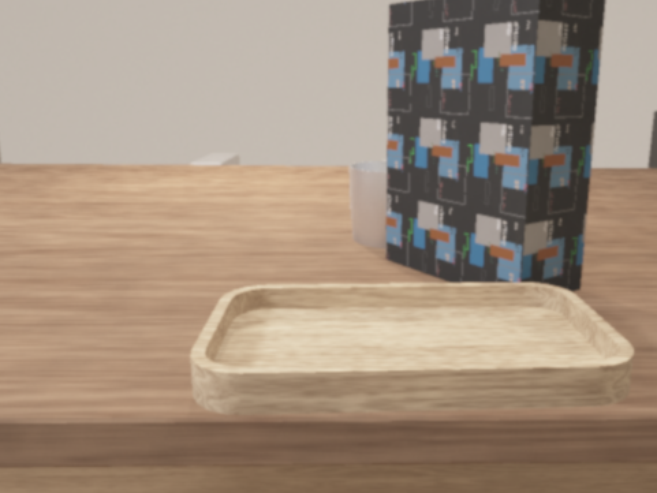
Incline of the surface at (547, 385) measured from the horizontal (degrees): 90
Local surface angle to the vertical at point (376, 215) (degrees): 3
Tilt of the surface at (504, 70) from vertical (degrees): 0
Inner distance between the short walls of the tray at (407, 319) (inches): 10
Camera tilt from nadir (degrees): 76
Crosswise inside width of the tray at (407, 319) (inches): 6
